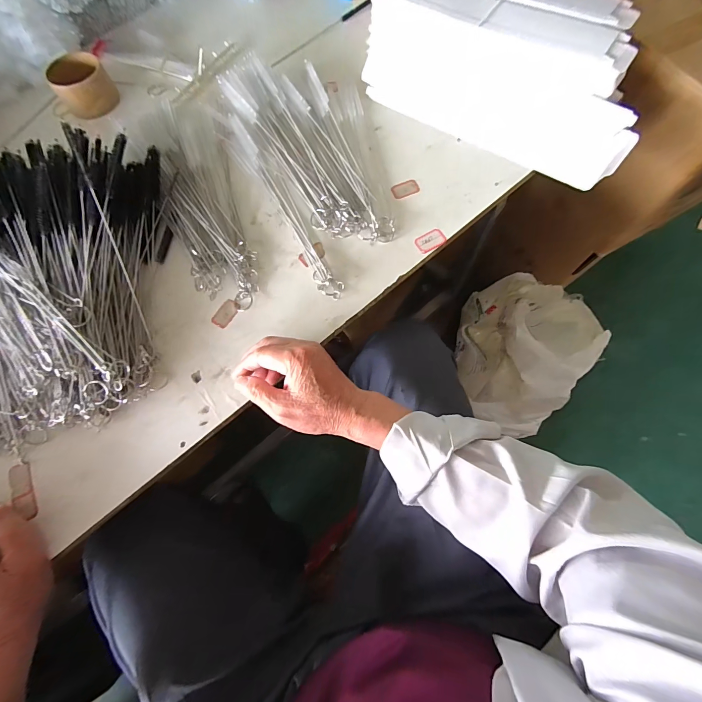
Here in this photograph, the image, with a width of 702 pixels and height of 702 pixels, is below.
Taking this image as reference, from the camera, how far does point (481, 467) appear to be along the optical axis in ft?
0.977

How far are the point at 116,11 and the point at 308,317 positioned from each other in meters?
0.635

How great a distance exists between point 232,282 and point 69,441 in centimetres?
24.9

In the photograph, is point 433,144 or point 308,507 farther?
point 308,507

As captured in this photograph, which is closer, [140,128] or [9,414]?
[9,414]

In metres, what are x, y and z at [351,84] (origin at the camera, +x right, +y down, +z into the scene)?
(0.001, -0.403, 0.512)

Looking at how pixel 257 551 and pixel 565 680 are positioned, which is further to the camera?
pixel 257 551

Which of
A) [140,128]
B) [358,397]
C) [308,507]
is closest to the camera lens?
[358,397]

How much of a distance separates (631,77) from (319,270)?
1.787ft

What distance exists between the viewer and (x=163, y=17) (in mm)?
569

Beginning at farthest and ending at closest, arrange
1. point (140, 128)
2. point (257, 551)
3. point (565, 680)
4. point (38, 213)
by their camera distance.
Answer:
1. point (257, 551)
2. point (140, 128)
3. point (38, 213)
4. point (565, 680)

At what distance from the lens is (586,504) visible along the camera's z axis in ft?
0.847

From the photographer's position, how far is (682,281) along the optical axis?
1.104 metres

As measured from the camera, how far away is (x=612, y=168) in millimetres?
427

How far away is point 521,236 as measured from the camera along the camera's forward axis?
0.840 metres

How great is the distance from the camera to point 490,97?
1.505ft

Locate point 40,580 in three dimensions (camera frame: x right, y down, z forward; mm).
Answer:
(-294, 217, 321)

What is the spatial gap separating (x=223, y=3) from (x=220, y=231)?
1.564 feet

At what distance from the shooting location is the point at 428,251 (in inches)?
16.66

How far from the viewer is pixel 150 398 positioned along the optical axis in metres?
0.383

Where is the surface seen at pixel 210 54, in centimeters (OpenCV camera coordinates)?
(-22.1, -46.7, 53.3)

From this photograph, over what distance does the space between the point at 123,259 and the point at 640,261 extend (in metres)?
1.378

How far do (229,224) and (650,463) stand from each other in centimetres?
142.4
